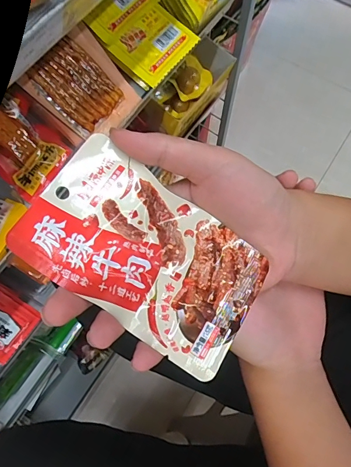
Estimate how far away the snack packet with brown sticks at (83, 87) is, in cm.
38.0
